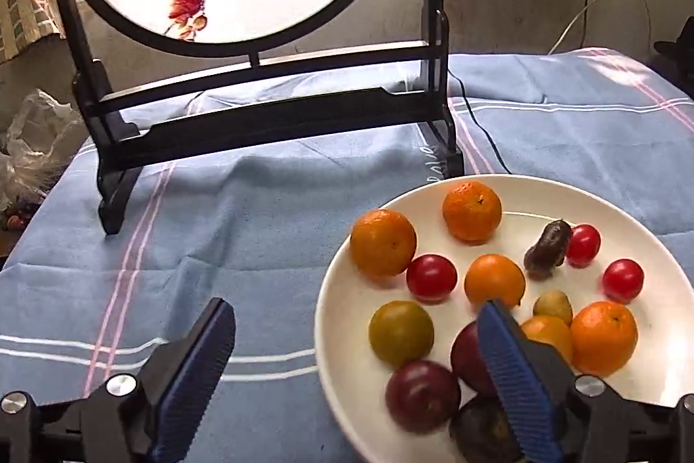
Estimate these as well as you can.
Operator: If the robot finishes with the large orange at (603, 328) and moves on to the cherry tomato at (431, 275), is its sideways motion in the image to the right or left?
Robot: Left
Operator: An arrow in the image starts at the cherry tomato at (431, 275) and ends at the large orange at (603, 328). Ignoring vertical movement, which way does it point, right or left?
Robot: Right
